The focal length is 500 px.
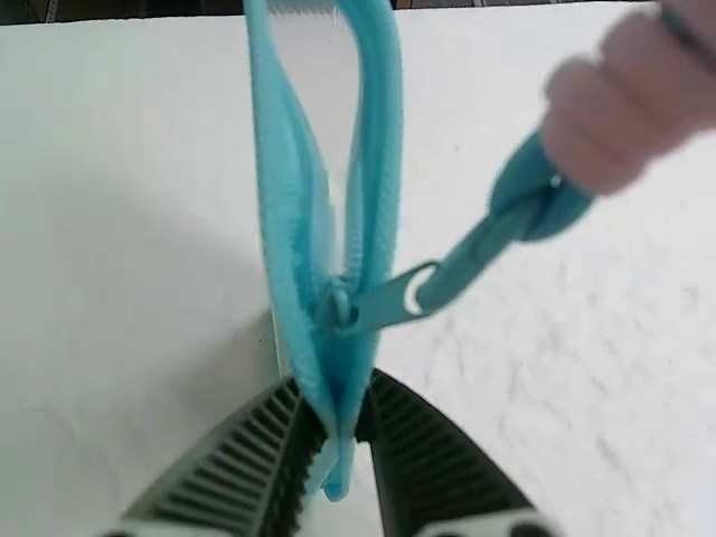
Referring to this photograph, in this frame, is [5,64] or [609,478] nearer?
[609,478]

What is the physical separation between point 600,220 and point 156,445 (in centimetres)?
29.8

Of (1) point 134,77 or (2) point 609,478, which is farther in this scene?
(1) point 134,77

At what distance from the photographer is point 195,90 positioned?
366 millimetres

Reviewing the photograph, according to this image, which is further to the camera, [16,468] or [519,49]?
[519,49]

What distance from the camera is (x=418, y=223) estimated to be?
0.314 metres

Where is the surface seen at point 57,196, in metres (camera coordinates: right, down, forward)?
(-0.192, -0.047, 0.325)

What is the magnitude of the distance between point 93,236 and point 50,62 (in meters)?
0.164

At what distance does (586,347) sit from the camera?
29.8cm

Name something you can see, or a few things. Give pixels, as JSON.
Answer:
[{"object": "blue strap", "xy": [481, 239]}, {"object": "blue pouch", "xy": [375, 112]}, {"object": "slider", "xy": [337, 305]}]

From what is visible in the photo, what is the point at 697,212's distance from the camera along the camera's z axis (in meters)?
0.340

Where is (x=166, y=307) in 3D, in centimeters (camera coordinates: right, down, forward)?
(-11.0, 2.2, 29.2)

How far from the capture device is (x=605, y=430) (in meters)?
0.278

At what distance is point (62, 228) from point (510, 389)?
28.7 cm

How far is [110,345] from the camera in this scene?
0.282m

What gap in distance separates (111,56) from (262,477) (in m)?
0.388

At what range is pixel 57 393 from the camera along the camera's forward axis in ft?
0.886

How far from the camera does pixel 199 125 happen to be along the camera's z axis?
1.150ft
